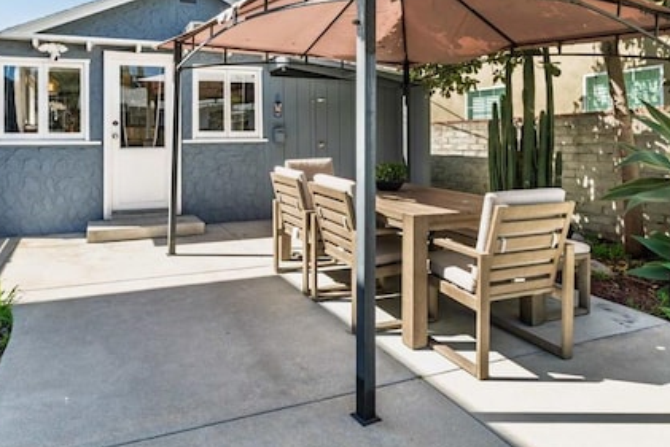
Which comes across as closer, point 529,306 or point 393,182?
point 529,306

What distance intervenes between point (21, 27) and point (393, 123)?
602 centimetres

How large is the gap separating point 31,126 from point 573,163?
711 cm

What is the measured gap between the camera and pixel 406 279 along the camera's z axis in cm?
348

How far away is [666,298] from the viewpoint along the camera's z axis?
4540mm

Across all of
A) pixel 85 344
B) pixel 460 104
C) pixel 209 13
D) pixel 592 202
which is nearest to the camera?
pixel 85 344

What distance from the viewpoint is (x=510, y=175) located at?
17.4 ft

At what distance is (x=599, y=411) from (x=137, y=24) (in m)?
7.47

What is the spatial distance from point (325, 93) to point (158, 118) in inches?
111

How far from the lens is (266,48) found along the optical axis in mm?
6246

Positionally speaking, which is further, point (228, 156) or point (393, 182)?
point (228, 156)

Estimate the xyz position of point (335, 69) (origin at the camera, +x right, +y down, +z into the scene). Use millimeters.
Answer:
(-15, -2457, 8422)

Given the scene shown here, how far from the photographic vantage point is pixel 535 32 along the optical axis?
17.2 feet

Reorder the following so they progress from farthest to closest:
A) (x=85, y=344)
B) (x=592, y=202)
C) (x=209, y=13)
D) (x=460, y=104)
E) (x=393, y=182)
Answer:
(x=460, y=104)
(x=209, y=13)
(x=592, y=202)
(x=393, y=182)
(x=85, y=344)

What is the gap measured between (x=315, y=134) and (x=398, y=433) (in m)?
6.88

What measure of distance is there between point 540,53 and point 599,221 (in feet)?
7.17

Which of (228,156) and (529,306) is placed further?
(228,156)

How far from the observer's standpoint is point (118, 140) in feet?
24.5

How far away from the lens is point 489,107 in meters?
9.04

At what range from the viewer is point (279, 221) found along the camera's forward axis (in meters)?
5.18

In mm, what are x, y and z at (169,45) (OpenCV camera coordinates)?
(-1927, -2077, 5973)

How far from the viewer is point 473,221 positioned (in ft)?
12.1

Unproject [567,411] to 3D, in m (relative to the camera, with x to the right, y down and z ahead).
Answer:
(1.12, 0.91, 2.75)
